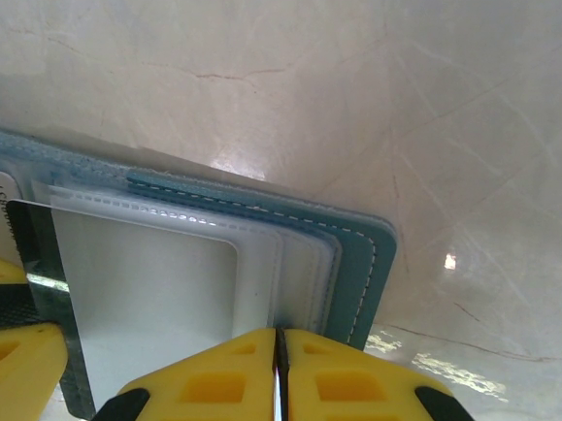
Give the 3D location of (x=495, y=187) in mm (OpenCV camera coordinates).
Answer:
(37, -4, 65)

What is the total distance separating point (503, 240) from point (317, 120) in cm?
4.0

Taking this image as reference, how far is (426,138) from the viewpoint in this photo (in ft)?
0.211

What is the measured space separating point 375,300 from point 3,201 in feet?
0.295

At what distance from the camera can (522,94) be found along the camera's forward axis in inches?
2.25

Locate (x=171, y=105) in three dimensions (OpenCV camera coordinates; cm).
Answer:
(-2.2, -2.1, 7.4)

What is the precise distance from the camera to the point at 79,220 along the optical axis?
0.084m

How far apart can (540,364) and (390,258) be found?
40 mm

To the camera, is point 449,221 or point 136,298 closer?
point 449,221

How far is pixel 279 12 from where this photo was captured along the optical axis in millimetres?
60

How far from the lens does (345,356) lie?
0.242 feet

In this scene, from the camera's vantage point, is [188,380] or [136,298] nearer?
[188,380]

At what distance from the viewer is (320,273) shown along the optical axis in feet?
0.256

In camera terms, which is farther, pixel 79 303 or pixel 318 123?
pixel 79 303

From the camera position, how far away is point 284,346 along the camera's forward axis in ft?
0.256

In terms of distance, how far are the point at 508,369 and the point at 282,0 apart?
0.088m

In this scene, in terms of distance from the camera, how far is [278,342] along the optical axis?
0.081 metres

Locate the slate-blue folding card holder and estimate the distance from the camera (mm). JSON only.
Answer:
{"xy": [362, 251], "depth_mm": 77}
